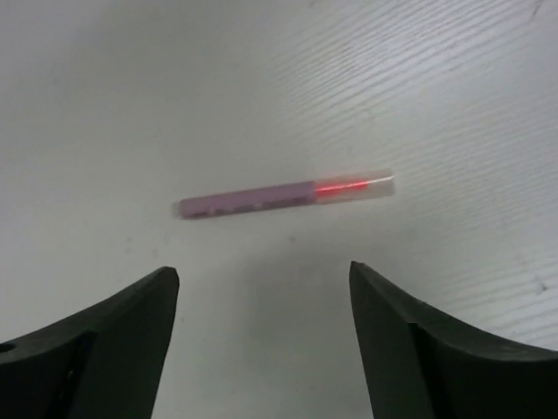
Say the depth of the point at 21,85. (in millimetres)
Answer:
240
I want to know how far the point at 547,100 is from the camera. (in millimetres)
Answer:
175
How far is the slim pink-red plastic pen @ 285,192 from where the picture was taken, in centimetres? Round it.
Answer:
20
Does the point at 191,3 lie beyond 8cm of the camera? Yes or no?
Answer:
Yes.
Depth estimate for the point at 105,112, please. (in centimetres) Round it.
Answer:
23
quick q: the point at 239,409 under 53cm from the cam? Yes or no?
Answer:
Yes.
